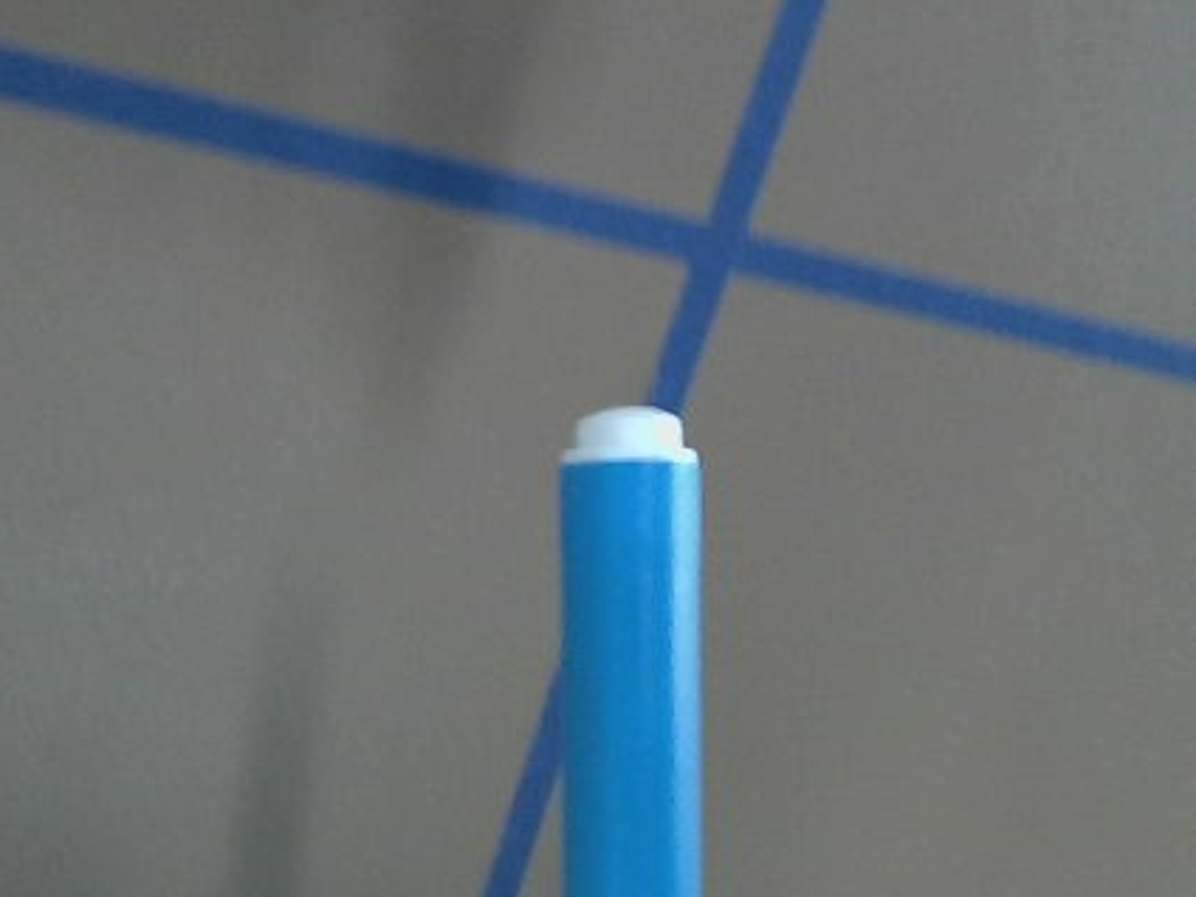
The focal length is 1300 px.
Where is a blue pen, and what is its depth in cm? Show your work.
Position in the image: (633, 472)
Opposite edges: (566, 810), (698, 809)
Apparent size = sqrt((698 - 566)**2 + (810 - 809)**2) = 132 px
Physical size ~ 1.4 cm
Depth = focal length * physical size / apparent size = 1300 * 1.4 / 132 = 13.8 cm
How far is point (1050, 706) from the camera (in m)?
0.405
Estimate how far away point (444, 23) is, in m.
0.262
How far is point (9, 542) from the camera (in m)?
0.291
